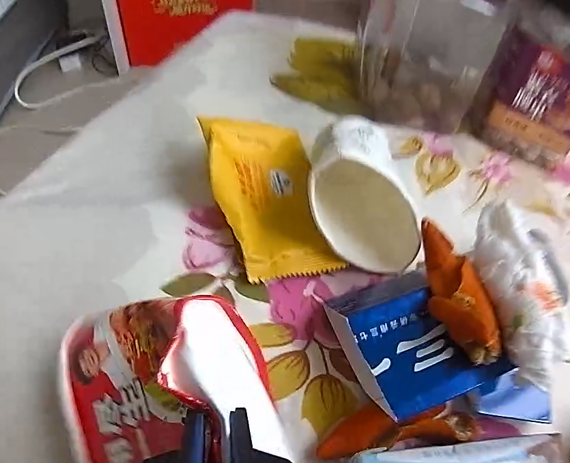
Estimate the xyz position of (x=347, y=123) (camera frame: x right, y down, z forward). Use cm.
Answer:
(4.0, -6.8, 25.7)

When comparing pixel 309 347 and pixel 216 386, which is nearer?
pixel 216 386

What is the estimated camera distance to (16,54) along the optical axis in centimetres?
69.1

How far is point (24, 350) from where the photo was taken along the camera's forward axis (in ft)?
0.654

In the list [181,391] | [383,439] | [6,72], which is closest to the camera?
[181,391]

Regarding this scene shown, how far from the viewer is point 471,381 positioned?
174 mm

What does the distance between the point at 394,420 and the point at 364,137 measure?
0.155 m

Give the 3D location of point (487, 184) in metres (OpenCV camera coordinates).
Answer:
(0.162, -0.044, 0.309)

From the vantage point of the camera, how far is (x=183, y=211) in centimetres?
26.7

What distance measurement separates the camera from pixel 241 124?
11.30 inches

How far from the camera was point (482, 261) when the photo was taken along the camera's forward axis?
0.183 meters

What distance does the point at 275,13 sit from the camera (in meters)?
1.019

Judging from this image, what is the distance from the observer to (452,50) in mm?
270

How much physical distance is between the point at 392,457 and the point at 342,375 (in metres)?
0.058

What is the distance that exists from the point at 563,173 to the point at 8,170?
79.5 cm

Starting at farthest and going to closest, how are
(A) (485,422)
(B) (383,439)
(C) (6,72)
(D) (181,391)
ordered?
(C) (6,72)
(A) (485,422)
(B) (383,439)
(D) (181,391)

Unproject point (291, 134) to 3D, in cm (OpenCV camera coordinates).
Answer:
(0.6, -7.2, 30.8)

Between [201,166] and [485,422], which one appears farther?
[201,166]

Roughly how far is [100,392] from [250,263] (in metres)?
0.125

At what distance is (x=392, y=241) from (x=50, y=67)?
2.977ft

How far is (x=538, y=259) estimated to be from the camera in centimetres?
17.7

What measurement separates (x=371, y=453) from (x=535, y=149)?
0.989ft

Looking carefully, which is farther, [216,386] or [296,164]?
[296,164]
